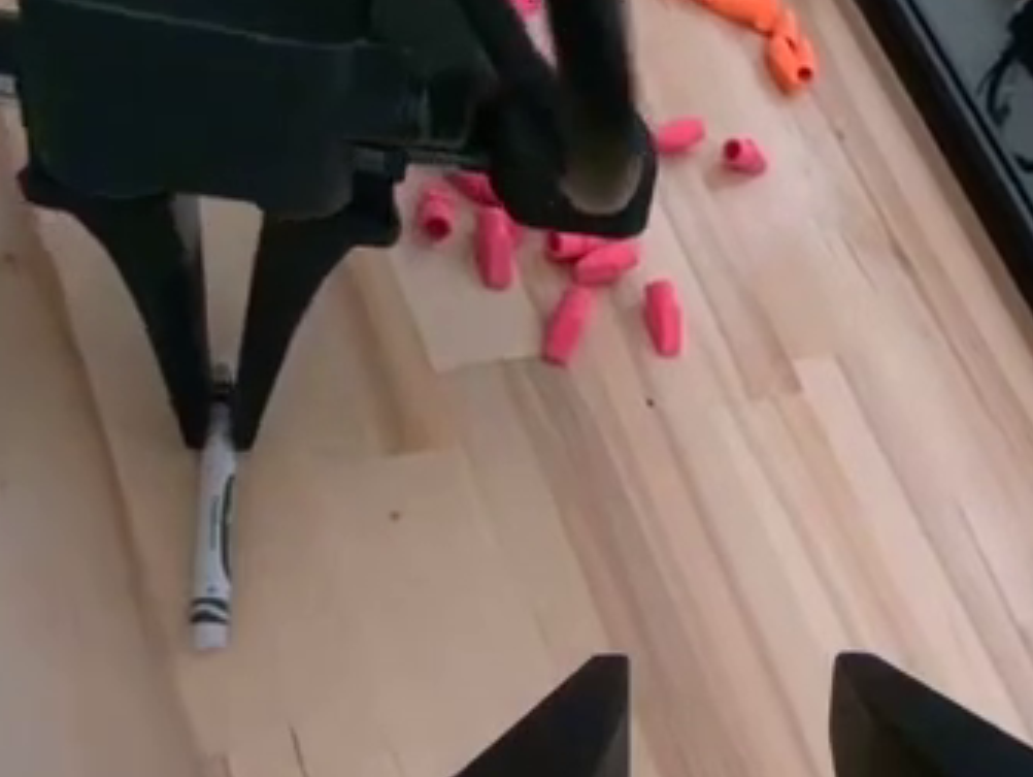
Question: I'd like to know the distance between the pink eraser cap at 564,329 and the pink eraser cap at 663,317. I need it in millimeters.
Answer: About 40 millimetres

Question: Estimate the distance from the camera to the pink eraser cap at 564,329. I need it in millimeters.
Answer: About 328 millimetres

